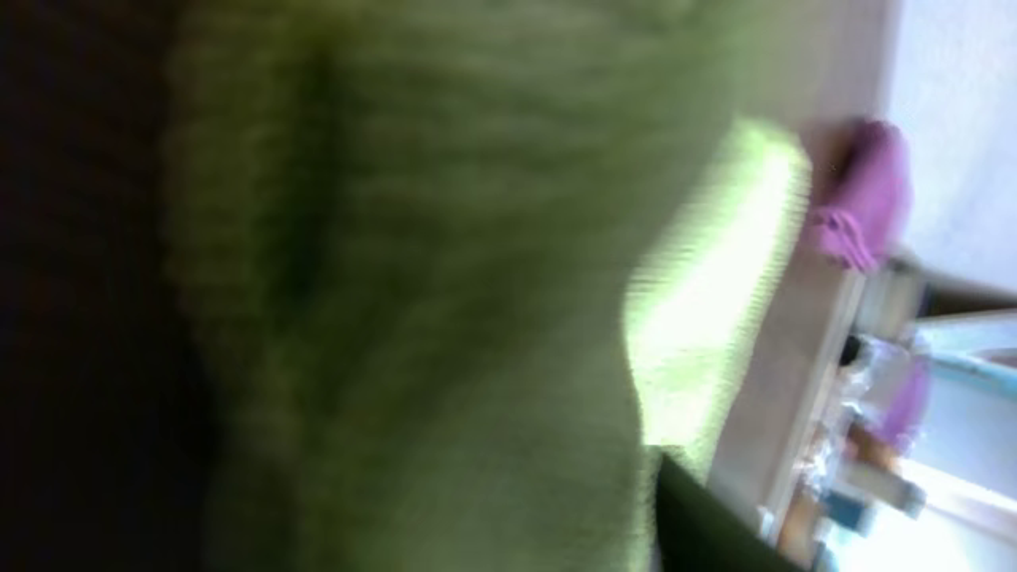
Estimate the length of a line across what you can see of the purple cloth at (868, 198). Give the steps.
True size ≈ 11.2 cm
Edge pixels: (835, 258), (902, 139)
Size in the image = √((902 − 835)² + (258 − 139)²) = 137 px
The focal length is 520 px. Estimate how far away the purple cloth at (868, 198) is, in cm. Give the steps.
Distance = focal length × true size / size in the image = 520 × 11.2 / 137 = 42.5 cm
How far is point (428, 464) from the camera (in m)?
0.067
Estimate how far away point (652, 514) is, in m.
0.080
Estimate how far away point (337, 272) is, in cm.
7.0
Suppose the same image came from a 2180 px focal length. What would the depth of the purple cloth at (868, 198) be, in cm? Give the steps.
Distance = focal length × true size / size in the image = 2180 × 11.2 / 137 = 178.2 cm
